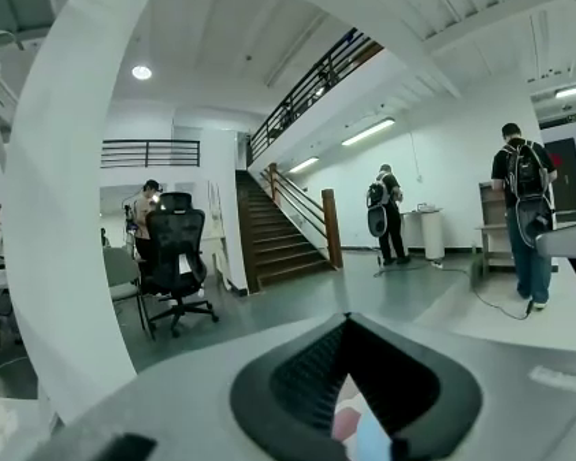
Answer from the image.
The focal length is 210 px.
[INFO] depth margin the surface at (173,186) over the surface at (381,101): 3.1 metres.
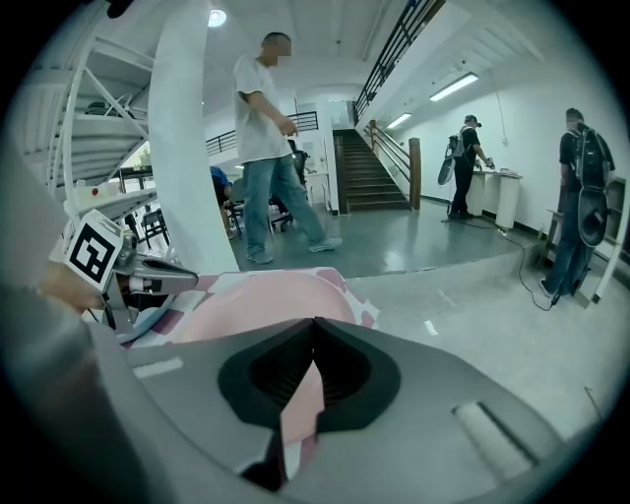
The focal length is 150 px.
[INFO] depth margin the surface at (360,216) over the surface at (195,149): 1.6 metres.
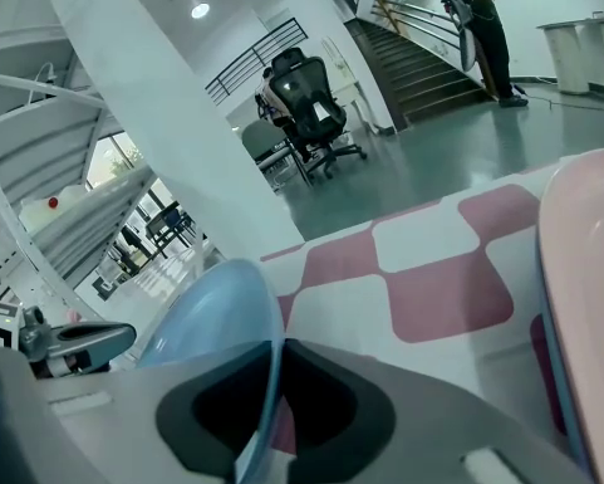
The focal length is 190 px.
[INFO] depth margin the surface at (437,141) over the surface at (423,342): 1.1 metres.
